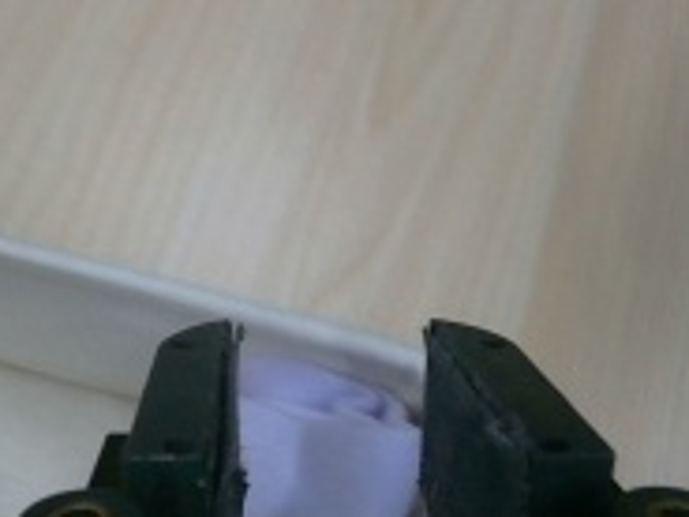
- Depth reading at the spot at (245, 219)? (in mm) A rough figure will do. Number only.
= 279
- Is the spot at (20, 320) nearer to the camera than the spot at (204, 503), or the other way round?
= spot at (204, 503)
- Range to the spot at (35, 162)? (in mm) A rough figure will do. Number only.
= 286
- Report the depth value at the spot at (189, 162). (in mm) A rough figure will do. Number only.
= 288
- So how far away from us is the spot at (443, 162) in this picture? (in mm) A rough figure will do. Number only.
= 292
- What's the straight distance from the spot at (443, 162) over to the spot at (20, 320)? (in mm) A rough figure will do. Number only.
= 157
